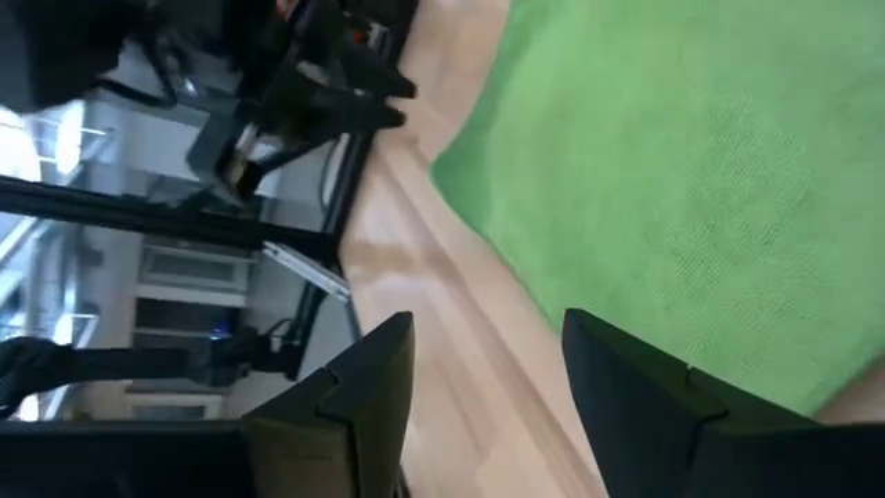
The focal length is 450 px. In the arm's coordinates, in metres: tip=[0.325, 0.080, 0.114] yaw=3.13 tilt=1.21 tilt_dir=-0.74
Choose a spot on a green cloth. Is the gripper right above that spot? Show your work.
Green cloth: at (658, 166)
Going straight down, the gripper lands at: (775, 352)
Offset right in the image ≈ -0.033 m
Offset up in the image ≈ 0.093 m
Image right, in the arm's axes = (cos(yaw), sin(yaw)) = (cos(3.13), sin(3.13)) = (-1.000, 0.012)
Image up, in the arm's axes = (-sin(yaw), cos(yaw)) = (-0.012, -1.000)
Move = offset right * image right + offset up * image up = -0.033 * (-1.000, 0.012) + 0.093 * (-0.012, -1.000) = (0.032, -0.093) m
Target = tip + move = (0.325, 0.080) + (0.032, -0.093) = (0.357, -0.013) m
Length of the move = sqrt(0.032^2 + (-0.093)^2) = 0.098 m
Lined up (within 0.02 m)? 0.098 >= 0.02, so no
